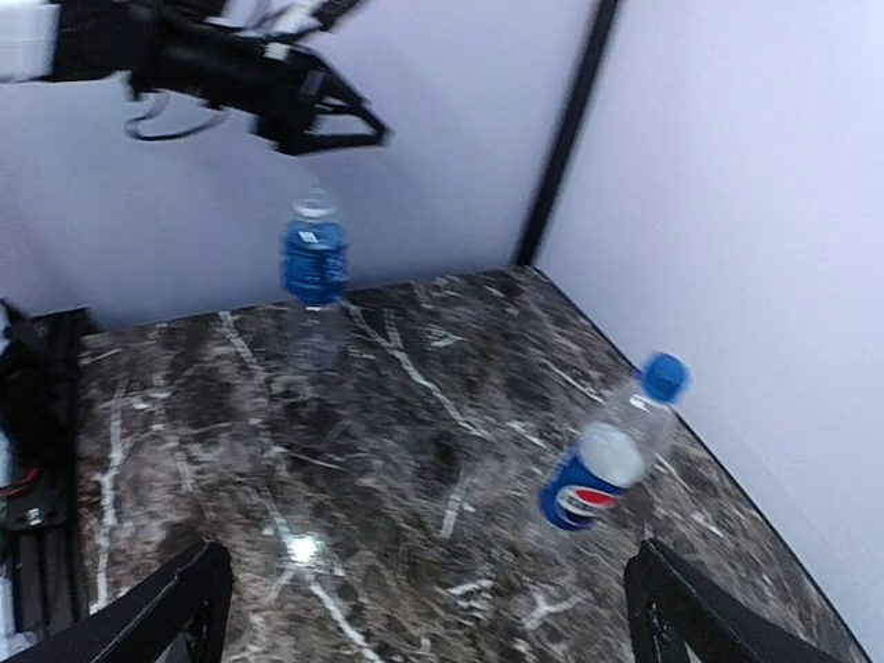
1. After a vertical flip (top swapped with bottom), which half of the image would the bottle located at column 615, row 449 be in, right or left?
Right.
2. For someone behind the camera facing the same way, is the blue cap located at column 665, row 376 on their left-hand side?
No.
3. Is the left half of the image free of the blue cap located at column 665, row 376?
Yes.
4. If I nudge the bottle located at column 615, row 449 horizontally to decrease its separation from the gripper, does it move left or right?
Left.
